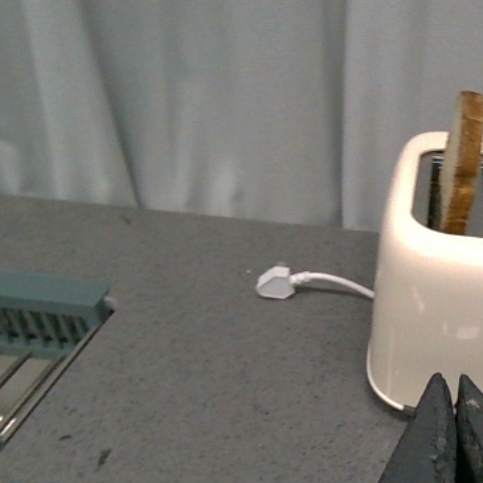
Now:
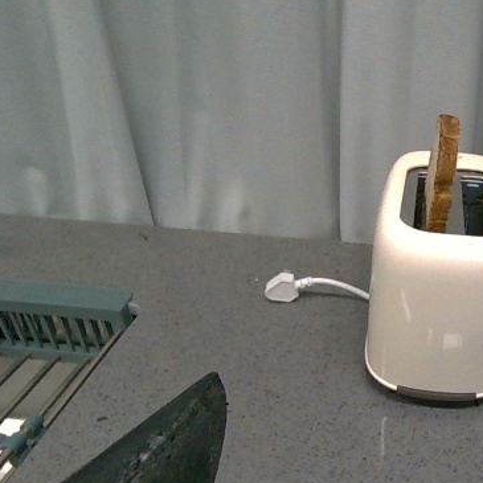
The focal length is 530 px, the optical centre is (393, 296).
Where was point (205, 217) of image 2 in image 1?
[194, 199]
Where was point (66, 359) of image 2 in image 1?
[38, 355]
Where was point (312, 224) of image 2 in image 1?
[312, 208]
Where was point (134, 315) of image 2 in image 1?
[111, 311]
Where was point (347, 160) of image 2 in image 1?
[351, 140]
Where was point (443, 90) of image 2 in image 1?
[462, 62]
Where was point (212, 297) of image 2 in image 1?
[198, 291]
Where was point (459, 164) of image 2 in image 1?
[482, 150]
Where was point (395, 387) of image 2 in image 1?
[401, 406]
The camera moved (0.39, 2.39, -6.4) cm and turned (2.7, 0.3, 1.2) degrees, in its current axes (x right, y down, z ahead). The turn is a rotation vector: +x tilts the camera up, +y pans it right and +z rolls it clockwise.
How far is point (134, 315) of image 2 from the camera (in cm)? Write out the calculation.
Match in image 1: (111, 311)
Lens distortion: small
With the camera's turn undone = (111, 311) rotated by (-2.7, -0.3, -1.2) degrees = (107, 342)
Parallax in x = 107 − 134 = -27 px
Pixels from centre = 107 − 393 = -286 px
Depth = (focal length × move right − pixels from centre × move ahead) / parallax = (530 × 0.39 − (-286) × (-6.4)) / (-27) = (206.7 − 1830.4) / (-27) = -1623.7 / (-27) = 60.1 cm
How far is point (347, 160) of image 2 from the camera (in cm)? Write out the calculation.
Match in image 1: (351, 140)
Lens distortion: small
With the camera's turn undone = (351, 140) rotated by (-2.7, -0.3, -1.2) degrees = (346, 168)
Parallax in y = 168 − 160 = 8 px, too small to triangulate
Depth by eye ≈ 67.7 cm
